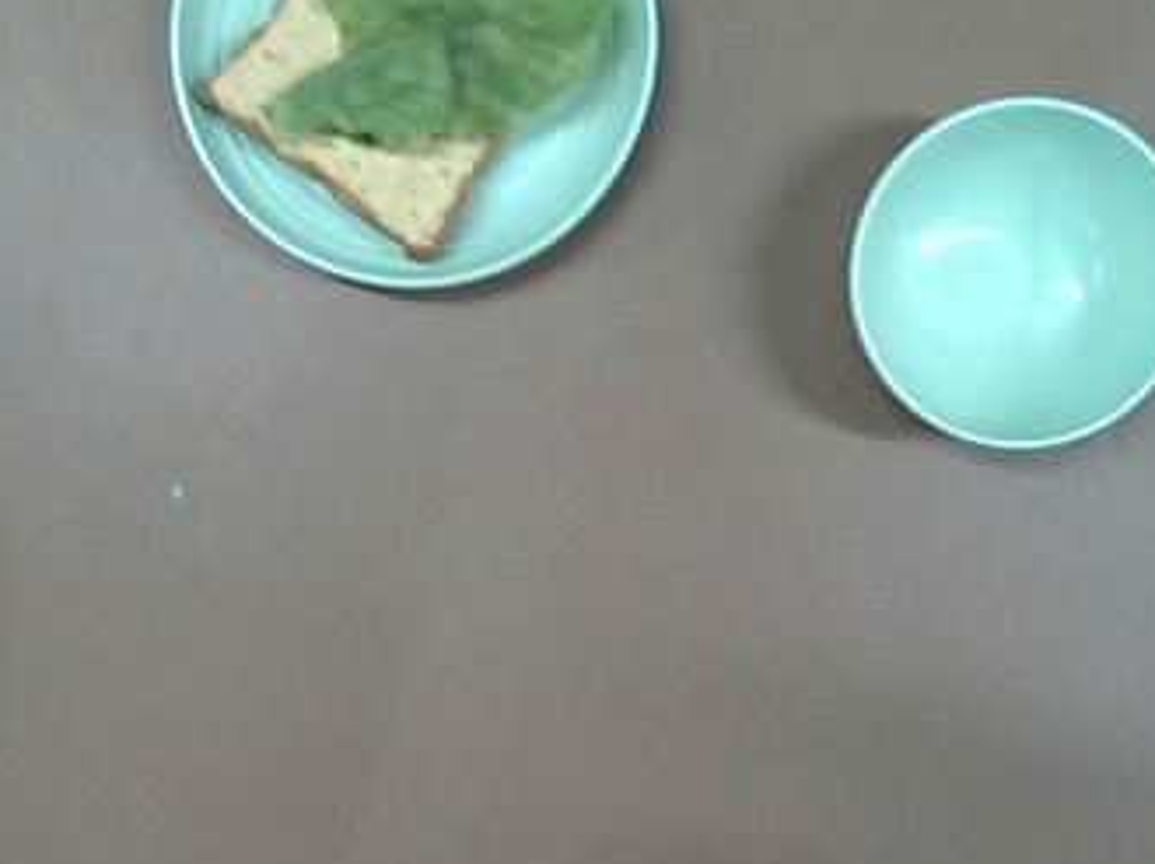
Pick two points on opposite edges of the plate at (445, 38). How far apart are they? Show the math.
Actual size ~ 19.9 cm
Opposite edges: (173, 38), (656, 38)
Size in the image = 656 - 173 = 483 px
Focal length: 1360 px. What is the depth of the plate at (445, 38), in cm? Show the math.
Depth = focal length * actual size / size in the image = 1360 * 19.9 / 483 = 56.0 cm
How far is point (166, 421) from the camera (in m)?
0.591
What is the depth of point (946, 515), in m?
0.587
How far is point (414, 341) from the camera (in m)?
0.586
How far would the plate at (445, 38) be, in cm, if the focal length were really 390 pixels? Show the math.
Depth = focal length * actual size / size in the image = 390 * 19.9 / 483 = 16.1 cm
